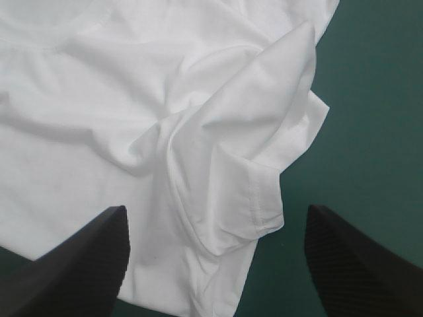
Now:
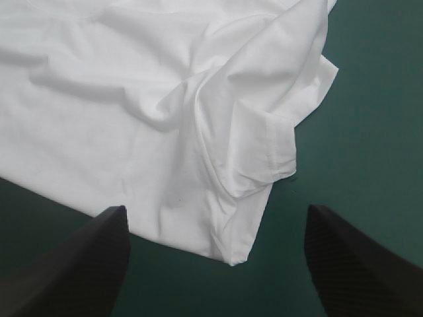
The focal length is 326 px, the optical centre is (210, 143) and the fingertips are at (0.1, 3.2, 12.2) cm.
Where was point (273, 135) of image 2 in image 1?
[257, 188]
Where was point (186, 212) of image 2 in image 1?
[163, 270]
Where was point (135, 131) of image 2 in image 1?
[107, 175]
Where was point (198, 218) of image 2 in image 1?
[176, 277]
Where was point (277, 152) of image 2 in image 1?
[262, 207]
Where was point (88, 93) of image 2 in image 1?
[53, 133]
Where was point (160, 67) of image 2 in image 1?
[132, 103]
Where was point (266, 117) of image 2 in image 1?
[248, 167]
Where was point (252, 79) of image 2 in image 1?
[231, 125]
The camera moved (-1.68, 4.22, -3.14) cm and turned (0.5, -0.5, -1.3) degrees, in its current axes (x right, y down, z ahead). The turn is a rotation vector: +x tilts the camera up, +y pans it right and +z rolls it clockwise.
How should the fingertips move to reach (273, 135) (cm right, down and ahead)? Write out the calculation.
Same point in image 1: (257, 188)
Lens distortion: small
With the camera's turn undone = (257, 188) rotated by (-0.5, 0.5, 1.3) degrees = (259, 192)
Parallax in y = 192 − 135 = 57 px
Pixels from centre = 192 − 143 = 49 px
Depth = (focal length × move down − pixels from centre × move ahead) ÷ parallax = (326 × 4.22 − 49 × (-3.14)) ÷ 57 = (1375.72 − (-153.86)) ÷ 57 = 1529.58 ÷ 57 = 26.8 cm
Right of the camera = (x − centre x) × depth ÷ focal length = (273 − 210) × 26.8 ÷ 326 = 5.2 cm
Down from the camera = (y − centre y) × depth ÷ focal length = (135 − 143) × 26.8 ÷ 326 = -0.7 cm
From the fingertips = (right, down, depth) − fingertips = (5.2, -0.7, 26.8) − (0.1, 3.2, 12.2) = (5.1, -3.9, 14.6) cm
Would closing now pinch that exact spot? no
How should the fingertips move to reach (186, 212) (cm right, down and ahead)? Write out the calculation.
Same point in image 1: (163, 270)
Lens distortion: small
With the camera's turn undone = (163, 270) rotated by (-0.5, 0.5, 1.3) degrees = (163, 272)
Parallax in y = 272 − 212 = 60 px
Pixels from centre = 272 − 143 = 129 px
Depth = (focal length × move down − pixels from centre × move ahead) ÷ parallax = (326 × 4.22 − 129 × (-3.14)) ÷ 60 = (1375.72 − (-405.06)) ÷ 60 = 1780.78 ÷ 60 = 29.7 cm
Right of the camera = (x − centre x) × depth ÷ focal length = (186 − 210) × 29.7 ÷ 326 = -2.2 cm
Down from the camera = (y − centre y) × depth ÷ focal length = (212 − 143) × 29.7 ÷ 326 = 6.3 cm
From the fingertips = (right, down, depth) − fingertips = (-2.2, 6.3, 29.7) − (0.1, 3.2, 12.2) = (-2.3, 3.1, 17.5) cm
Would closing now pinch that exact spot? no
